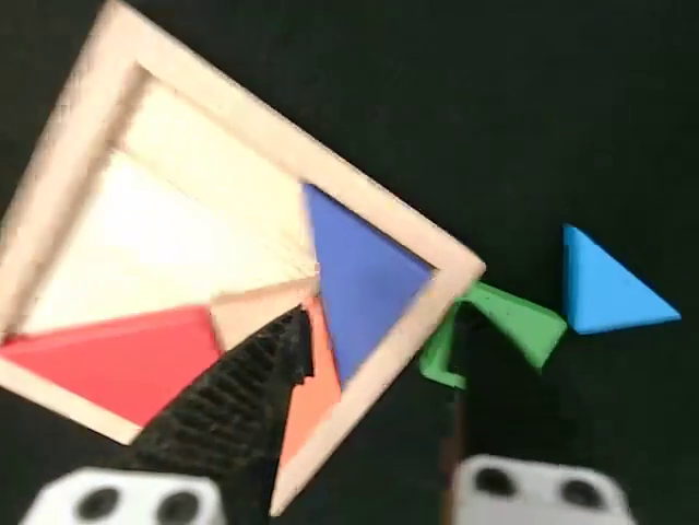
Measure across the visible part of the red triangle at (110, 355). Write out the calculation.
True span ≈ 3.4 cm
Opposite edges: (104, 320), (121, 417)
Apparent span = √((121 - 104)² + (417 - 320)²) = 98 px
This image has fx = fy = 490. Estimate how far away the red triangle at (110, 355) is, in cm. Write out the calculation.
Depth = focal length · true span / apparent span = 490 · 3.4 / 98 = 17.0 cm
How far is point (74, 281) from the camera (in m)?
0.157
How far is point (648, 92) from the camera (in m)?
0.146
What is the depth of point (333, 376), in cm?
16.7
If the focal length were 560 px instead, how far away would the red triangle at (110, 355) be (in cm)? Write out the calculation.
Depth = focal length · true span / apparent span = 560 · 3.4 / 98 = 19.4 cm
